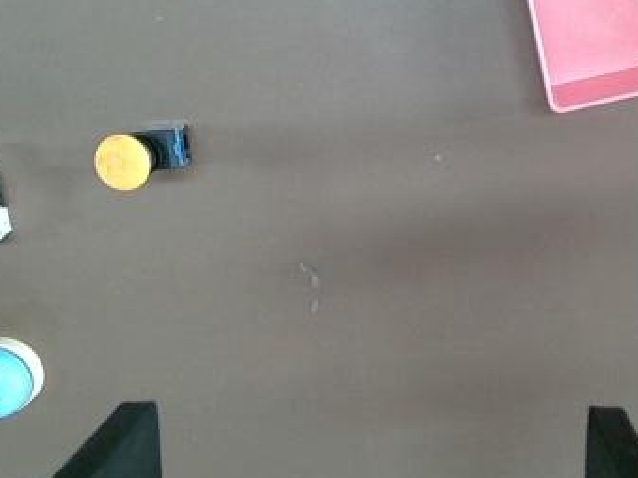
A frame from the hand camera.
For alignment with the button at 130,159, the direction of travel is left.
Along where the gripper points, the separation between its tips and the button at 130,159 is 0.338 metres.
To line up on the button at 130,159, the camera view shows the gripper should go up.
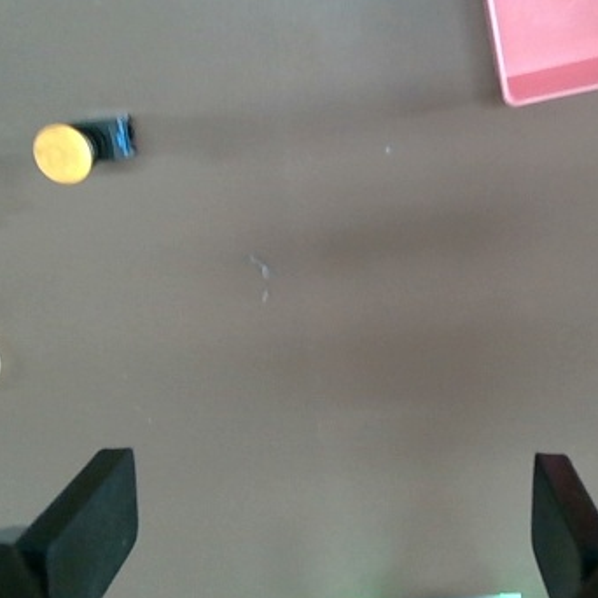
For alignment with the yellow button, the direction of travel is left.
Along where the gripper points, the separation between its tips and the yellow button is 0.293 metres.
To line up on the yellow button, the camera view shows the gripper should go up.
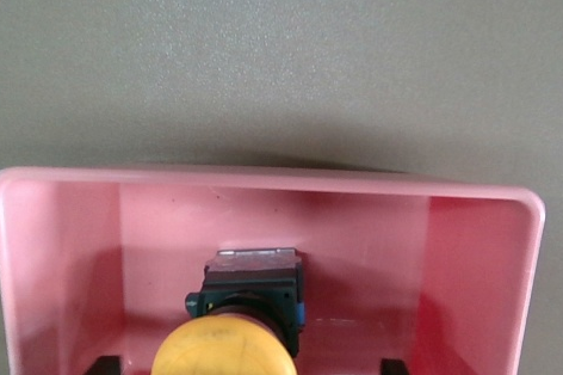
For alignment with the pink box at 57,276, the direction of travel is left.
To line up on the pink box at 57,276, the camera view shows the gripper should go up.
